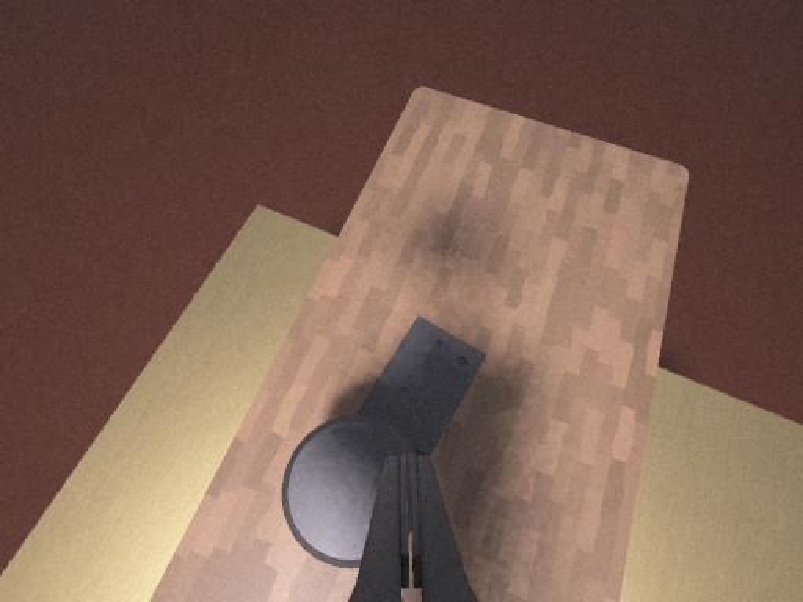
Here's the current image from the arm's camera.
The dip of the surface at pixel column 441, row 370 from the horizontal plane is 0 deg.
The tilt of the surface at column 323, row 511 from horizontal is 0 deg.
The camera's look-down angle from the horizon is 66 deg.
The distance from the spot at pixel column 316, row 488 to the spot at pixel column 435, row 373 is 15 cm.
